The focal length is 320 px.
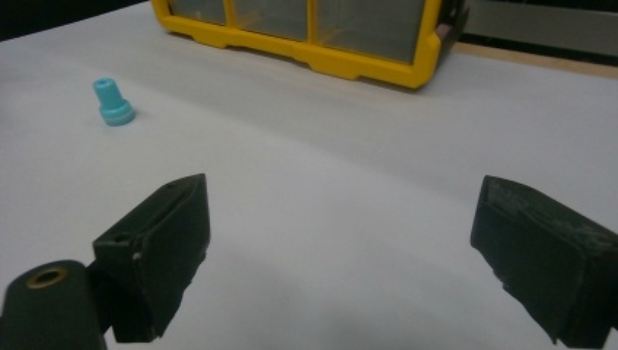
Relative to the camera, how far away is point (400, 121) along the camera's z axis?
28.1cm

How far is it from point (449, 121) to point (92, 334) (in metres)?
0.29

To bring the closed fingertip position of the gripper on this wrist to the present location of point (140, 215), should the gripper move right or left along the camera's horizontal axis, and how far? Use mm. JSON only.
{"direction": "left", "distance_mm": 46}

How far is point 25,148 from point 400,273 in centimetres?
31.4

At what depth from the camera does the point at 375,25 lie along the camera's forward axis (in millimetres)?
303

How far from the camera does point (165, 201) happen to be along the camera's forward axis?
0.08m

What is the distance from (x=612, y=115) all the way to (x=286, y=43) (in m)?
0.32

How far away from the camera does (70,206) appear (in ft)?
0.71

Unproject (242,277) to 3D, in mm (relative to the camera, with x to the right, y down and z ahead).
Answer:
(-36, 56, 174)

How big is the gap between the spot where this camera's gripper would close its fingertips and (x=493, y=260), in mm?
52

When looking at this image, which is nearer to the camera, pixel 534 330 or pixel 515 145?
pixel 534 330

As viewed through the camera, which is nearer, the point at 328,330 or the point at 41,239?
the point at 328,330

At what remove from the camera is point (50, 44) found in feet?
1.45

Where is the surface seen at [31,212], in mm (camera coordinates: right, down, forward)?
(-187, 25, 212)

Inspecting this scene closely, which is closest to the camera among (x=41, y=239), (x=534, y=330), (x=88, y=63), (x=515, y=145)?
(x=534, y=330)

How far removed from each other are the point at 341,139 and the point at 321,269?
122 millimetres

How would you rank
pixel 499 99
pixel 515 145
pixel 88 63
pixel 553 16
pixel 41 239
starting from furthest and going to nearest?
pixel 553 16 > pixel 88 63 > pixel 499 99 > pixel 515 145 > pixel 41 239

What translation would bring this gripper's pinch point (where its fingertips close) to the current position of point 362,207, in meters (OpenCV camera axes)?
(0.027, 0.013, 0.097)

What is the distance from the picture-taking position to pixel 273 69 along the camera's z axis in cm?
36.6

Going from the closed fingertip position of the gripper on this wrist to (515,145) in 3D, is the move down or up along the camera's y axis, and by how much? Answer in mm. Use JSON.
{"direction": "up", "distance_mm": 33}

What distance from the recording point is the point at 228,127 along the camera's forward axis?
0.924 feet

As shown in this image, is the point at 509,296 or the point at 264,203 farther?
the point at 264,203

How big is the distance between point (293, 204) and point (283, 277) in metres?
0.05

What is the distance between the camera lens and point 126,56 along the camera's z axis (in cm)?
40.8

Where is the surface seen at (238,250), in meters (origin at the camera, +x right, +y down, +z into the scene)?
(-0.041, 0.044, 0.187)

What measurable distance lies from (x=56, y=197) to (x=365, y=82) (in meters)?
0.29

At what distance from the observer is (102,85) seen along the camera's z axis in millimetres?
266
